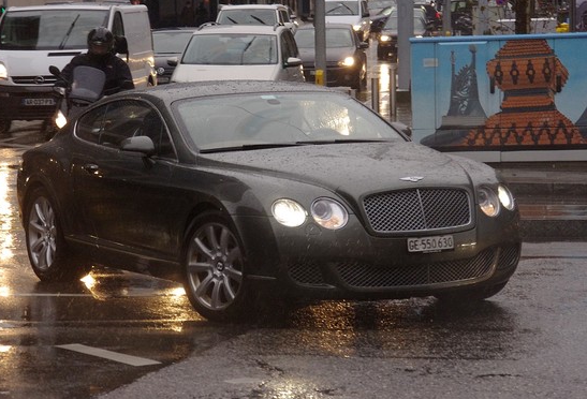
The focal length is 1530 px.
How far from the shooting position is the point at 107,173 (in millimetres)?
9896

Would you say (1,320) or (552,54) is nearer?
(1,320)

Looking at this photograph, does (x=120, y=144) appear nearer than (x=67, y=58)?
Yes

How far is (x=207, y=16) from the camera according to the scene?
206 ft

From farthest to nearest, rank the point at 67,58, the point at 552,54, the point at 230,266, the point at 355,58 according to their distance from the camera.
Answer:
the point at 355,58 > the point at 67,58 > the point at 552,54 > the point at 230,266

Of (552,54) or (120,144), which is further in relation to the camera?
(552,54)

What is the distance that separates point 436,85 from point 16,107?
915 centimetres

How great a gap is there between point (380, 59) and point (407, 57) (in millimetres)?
21027

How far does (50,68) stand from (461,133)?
4.61m

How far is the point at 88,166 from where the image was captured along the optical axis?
10.1m

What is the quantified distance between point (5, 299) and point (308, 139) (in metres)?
2.18

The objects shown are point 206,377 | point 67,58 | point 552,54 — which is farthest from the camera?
point 67,58

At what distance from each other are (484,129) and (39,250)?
6.84 metres

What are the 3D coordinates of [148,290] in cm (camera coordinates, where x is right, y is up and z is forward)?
(-95, -60, 1003)

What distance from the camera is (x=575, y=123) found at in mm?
16116

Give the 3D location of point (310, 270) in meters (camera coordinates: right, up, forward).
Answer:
(0.09, -0.39, 8.36)

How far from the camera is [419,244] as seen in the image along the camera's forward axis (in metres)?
8.41

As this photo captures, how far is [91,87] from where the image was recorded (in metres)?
14.5

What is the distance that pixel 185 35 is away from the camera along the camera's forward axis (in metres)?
33.8

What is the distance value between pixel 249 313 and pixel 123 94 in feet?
8.11

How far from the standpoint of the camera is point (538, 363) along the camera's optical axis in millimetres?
7427

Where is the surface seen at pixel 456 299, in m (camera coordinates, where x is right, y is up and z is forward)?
(0.99, -0.61, 9.24)

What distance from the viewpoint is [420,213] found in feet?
27.9
